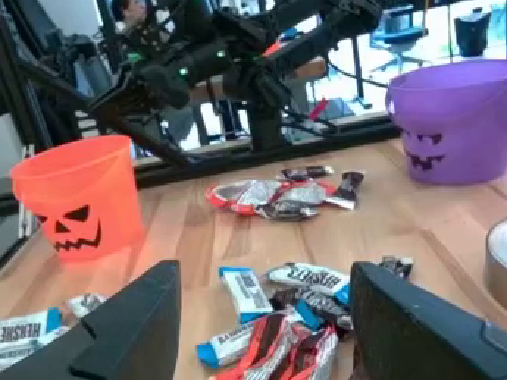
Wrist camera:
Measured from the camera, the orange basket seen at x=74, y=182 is 519 millimeters away.
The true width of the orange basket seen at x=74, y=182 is 121 millimeters.
